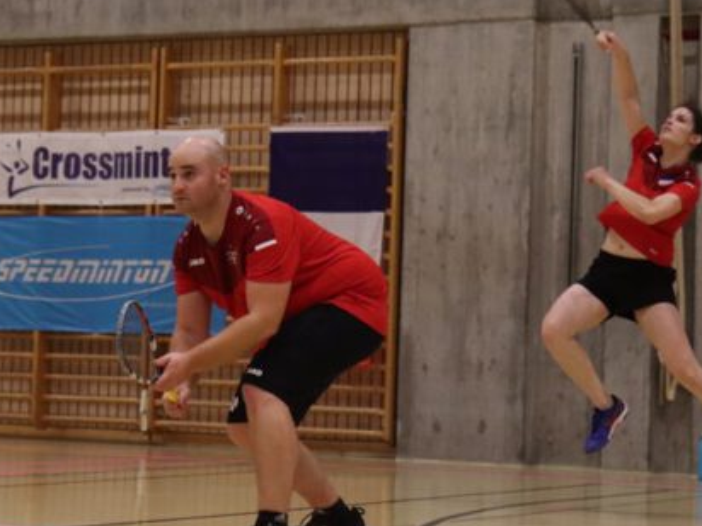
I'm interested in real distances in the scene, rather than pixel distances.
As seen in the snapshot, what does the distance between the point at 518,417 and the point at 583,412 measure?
0.54 m

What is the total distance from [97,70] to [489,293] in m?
4.54

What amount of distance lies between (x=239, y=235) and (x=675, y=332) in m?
4.15

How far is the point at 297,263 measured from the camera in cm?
703

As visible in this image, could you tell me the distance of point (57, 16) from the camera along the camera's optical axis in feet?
56.2

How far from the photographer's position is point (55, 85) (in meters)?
17.4

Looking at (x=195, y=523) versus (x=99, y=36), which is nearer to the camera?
(x=195, y=523)

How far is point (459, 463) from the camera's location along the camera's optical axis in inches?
594

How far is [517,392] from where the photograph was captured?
49.4ft

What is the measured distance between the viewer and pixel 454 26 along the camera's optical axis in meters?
15.5

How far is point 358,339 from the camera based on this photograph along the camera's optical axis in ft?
24.1

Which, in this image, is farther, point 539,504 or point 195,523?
point 539,504

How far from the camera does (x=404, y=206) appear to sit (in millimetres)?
15682

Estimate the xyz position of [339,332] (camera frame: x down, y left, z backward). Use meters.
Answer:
(0.28, 0.04, -7.22)

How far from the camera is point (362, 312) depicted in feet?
24.1

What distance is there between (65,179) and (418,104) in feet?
12.0

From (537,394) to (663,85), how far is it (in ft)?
8.93

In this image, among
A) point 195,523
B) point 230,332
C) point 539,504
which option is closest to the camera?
point 230,332

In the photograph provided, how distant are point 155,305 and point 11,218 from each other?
70.9 inches

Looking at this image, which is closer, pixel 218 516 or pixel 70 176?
pixel 218 516

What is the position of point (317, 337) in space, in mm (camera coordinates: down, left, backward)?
(293, 130, -7147)

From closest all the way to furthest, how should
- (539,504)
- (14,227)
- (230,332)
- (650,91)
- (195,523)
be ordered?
(230,332), (195,523), (539,504), (650,91), (14,227)

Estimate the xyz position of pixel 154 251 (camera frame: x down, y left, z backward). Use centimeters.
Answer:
(-11, 180, -1671)
